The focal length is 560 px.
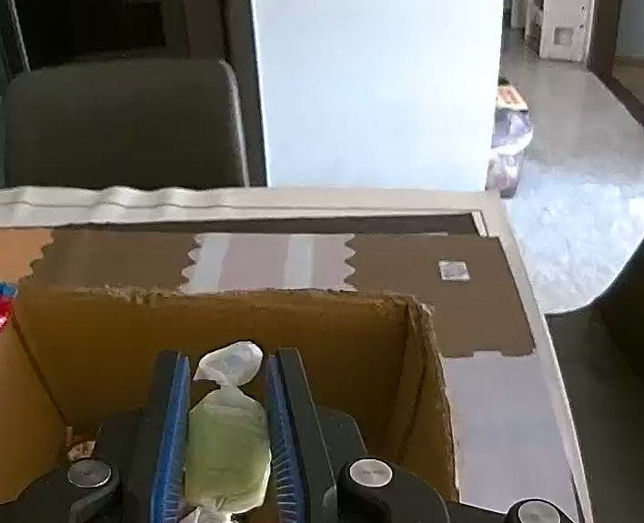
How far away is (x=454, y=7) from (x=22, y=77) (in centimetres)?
95.5

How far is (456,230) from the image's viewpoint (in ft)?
1.90

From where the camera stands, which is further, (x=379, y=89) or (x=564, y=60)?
(x=564, y=60)

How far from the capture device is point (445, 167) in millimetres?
1468

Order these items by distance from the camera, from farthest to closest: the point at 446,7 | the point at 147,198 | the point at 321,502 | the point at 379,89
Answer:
the point at 379,89
the point at 446,7
the point at 147,198
the point at 321,502

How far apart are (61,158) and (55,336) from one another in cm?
52.3

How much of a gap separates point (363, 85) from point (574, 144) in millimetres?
1444

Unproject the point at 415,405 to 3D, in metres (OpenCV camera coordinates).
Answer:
(0.049, 0.073, 0.278)

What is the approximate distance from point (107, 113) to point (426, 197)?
1.461 feet

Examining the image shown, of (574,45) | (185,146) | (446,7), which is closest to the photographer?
(185,146)

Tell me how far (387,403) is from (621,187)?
2.11 metres

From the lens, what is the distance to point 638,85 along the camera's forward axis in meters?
2.78

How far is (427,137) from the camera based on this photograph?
1411mm

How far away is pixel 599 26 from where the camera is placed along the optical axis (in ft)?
9.56

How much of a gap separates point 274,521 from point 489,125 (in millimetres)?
1264

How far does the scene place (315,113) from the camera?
1379 millimetres

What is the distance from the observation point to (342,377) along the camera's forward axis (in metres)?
0.31

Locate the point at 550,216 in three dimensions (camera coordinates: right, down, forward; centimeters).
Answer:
(82.4, -14.6, 188.9)

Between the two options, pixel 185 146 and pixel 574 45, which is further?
pixel 574 45

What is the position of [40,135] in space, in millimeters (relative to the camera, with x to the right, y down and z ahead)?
(-405, -182, 725)

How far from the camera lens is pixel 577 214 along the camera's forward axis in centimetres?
190.0

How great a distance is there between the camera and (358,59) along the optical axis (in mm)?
1284
